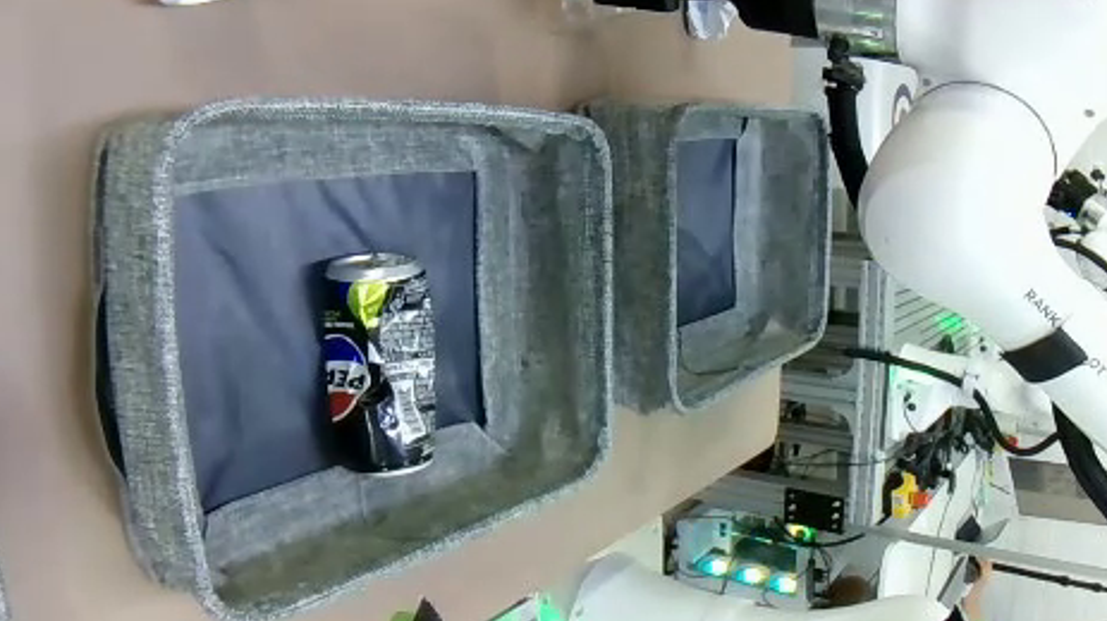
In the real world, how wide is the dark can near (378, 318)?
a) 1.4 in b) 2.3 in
b)
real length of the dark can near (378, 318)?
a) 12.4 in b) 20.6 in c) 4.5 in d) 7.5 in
c)
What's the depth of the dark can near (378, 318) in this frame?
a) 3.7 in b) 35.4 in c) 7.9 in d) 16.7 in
d)
